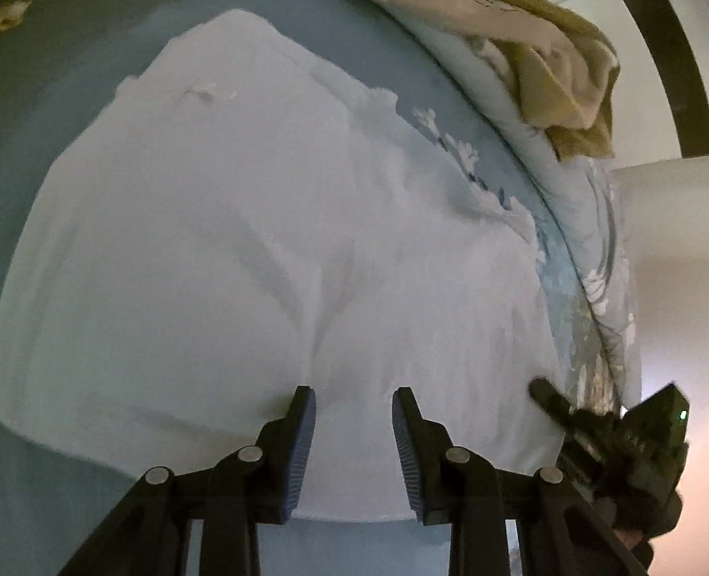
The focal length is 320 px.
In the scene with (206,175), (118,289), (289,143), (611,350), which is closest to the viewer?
(118,289)

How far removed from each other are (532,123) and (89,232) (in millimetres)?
368

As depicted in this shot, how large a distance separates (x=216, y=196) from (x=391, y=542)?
233 mm

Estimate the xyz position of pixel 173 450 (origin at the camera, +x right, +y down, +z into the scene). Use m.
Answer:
(-0.073, 0.065, 0.099)

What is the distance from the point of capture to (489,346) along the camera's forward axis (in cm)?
22.9

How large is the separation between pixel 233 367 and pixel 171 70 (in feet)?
0.496

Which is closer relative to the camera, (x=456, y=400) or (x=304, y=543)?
(x=304, y=543)

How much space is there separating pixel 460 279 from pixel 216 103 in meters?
0.189

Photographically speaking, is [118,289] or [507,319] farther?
[507,319]

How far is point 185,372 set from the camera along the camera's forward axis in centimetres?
10.9

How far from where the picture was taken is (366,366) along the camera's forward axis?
0.160m

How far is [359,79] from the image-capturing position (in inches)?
7.26

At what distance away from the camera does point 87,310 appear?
0.292 feet

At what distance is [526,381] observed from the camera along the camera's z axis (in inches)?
10.11

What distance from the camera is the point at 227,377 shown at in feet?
0.390

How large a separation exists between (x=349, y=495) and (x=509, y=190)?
1.012 ft

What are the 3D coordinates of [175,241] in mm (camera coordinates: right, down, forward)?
(-73, -20, 113)

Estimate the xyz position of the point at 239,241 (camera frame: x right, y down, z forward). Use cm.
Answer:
(-5.0, -2.0, 12.9)

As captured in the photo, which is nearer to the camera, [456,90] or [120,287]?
[120,287]

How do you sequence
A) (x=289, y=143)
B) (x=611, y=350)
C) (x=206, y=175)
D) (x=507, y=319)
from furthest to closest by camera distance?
(x=611, y=350), (x=507, y=319), (x=289, y=143), (x=206, y=175)

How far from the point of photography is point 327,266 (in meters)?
0.154

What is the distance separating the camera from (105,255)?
3.76 inches

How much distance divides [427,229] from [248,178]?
118 millimetres
